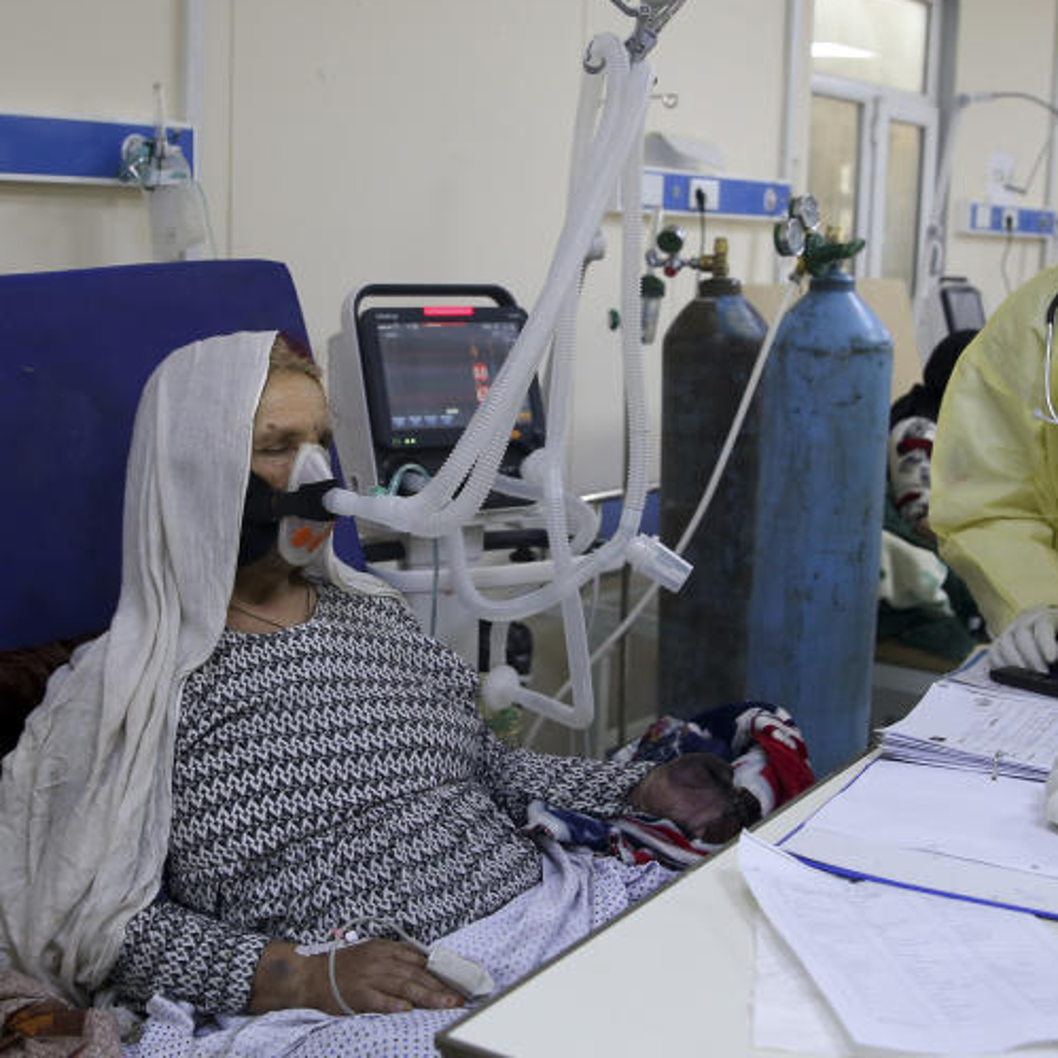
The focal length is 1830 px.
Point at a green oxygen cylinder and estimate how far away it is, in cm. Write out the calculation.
Location: (732, 512)
Edge pixels: (698, 711), (719, 249)
Apparent size = sqrt((719 - 698)**2 + (711 - 249)**2) = 462 px
Actual size ~ 77.4 cm
Distance from the camera = focal length * actual size / apparent size = 1830 * 77.4 / 462 = 306.6 cm
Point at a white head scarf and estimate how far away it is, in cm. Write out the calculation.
Location: (126, 690)
Edge pixels: (37, 976), (240, 333)
Apparent size = sqrt((240 - 37)**2 + (976 - 333)**2) = 674 px
Actual size ~ 67.0 cm
Distance from the camera = focal length * actual size / apparent size = 1830 * 67.0 / 674 = 181.9 cm
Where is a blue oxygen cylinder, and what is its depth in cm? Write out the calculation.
Location: (819, 518)
Edge pixels: (815, 772), (827, 268)
Apparent size = sqrt((827 - 815)**2 + (772 - 268)**2) = 504 px
Actual size ~ 79.0 cm
Distance from the camera = focal length * actual size / apparent size = 1830 * 79.0 / 504 = 286.8 cm
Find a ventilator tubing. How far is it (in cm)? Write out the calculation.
Location: (512, 384)
Edge pixels: (518, 702), (620, 41)
Apparent size = sqrt((620 - 518)**2 + (702 - 41)**2) = 669 px
Actual size ~ 70.1 cm
Distance from the camera = focal length * actual size / apparent size = 1830 * 70.1 / 669 = 191.8 cm
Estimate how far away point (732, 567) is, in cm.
307.0
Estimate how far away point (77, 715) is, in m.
1.824
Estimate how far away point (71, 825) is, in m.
1.787
